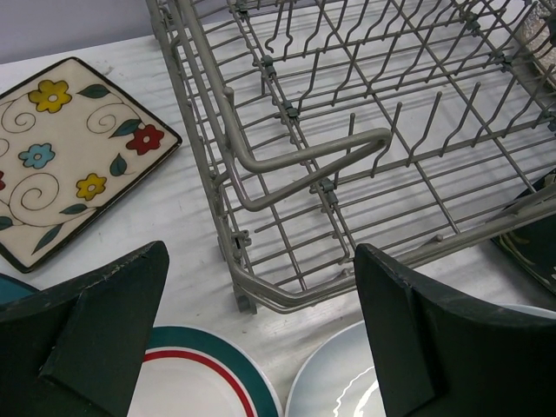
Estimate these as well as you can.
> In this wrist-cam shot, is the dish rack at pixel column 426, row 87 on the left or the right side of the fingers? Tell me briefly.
Right.
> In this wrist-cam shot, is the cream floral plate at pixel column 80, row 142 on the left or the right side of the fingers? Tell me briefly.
Left.
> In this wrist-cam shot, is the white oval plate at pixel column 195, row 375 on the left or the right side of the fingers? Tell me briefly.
Left.
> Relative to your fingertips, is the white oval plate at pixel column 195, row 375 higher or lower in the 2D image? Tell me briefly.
The white oval plate at pixel column 195, row 375 is lower in the 2D image.
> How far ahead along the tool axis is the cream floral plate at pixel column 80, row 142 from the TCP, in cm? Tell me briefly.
22.7 centimeters or so.
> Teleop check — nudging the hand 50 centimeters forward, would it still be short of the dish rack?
no
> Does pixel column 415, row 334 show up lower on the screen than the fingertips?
Yes.
